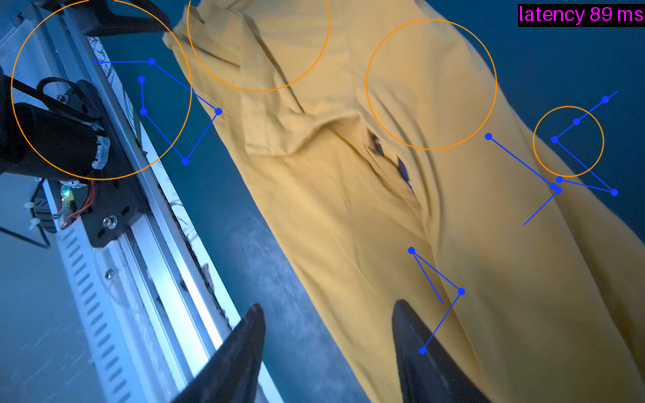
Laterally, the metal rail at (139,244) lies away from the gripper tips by 0.188m left.
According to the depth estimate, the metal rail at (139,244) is 0.236m from the camera.
